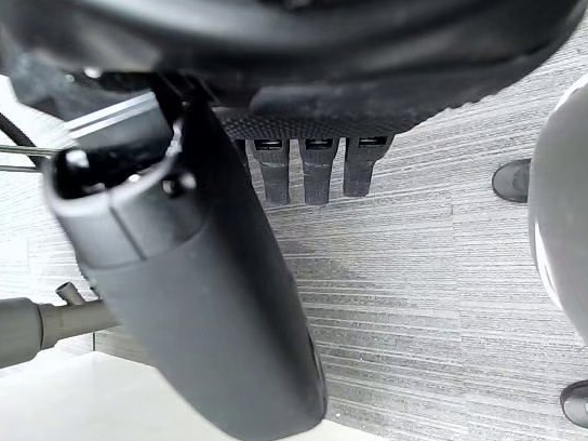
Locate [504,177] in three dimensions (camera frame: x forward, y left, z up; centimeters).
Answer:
(51.9, -33.4, 6.7)

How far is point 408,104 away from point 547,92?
23.28 inches

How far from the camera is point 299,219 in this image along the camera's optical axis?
2.414 ft

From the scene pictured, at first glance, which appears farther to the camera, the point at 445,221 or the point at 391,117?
the point at 445,221

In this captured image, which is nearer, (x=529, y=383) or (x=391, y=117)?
(x=391, y=117)

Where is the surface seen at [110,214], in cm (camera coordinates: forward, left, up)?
(4.2, 2.4, 0.1)

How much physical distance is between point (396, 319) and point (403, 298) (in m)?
0.043

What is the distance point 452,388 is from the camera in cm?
55.9

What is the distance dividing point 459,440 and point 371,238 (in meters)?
0.380

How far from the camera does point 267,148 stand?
0.442 feet

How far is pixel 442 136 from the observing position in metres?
0.574

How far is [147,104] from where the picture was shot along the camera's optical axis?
1.93 inches

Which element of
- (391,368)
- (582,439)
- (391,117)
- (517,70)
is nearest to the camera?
(517,70)

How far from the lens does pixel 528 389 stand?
1.640ft

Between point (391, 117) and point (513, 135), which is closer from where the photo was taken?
point (391, 117)

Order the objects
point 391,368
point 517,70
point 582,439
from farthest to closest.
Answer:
point 391,368, point 582,439, point 517,70

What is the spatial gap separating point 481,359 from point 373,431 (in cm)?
26.1

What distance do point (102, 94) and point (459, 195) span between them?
1.962 ft

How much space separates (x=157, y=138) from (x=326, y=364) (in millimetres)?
726

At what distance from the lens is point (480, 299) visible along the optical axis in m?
0.540

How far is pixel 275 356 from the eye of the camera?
0.062 metres

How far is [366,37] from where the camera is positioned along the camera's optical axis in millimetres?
43

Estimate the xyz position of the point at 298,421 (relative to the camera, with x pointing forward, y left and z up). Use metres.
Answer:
(0.074, -0.001, -0.047)
